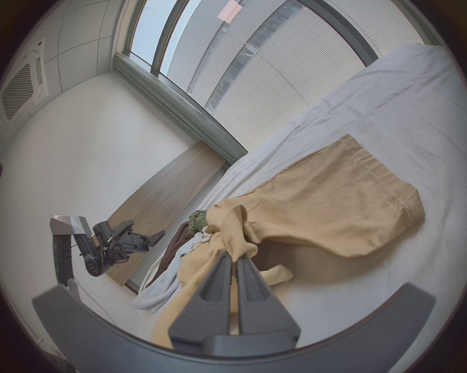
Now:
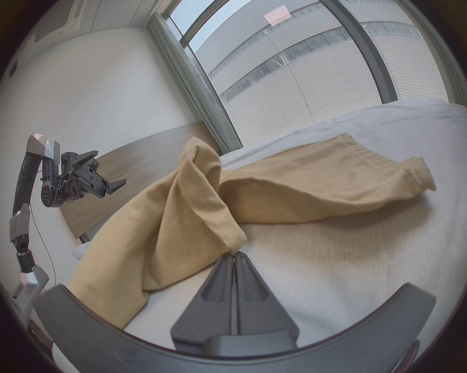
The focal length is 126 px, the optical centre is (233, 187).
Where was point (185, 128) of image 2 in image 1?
[188, 152]
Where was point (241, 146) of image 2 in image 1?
[246, 152]
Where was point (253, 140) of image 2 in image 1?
[253, 140]
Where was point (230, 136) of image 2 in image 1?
[232, 145]
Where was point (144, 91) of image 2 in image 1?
[138, 131]
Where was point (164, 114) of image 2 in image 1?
[163, 146]
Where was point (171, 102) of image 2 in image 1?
[166, 132]
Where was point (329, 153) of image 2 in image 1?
[339, 166]
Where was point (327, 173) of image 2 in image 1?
[342, 194]
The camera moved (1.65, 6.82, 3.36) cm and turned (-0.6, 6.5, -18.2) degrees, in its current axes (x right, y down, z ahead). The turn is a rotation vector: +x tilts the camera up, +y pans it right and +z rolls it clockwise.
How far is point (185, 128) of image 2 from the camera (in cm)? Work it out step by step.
In image 1: (188, 152)
Lens distortion: too large to triangulate
Estimated depth ≈ 115.2 cm
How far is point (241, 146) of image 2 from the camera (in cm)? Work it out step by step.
In image 1: (246, 152)
Lens distortion: small
Without the rotation = (246, 152) rotated by (0.6, -6.5, 18.2) degrees = (242, 154)
Shift in y = 154 - 146 = 8 px, too small to triangulate
Estimated depth ≈ 126.4 cm
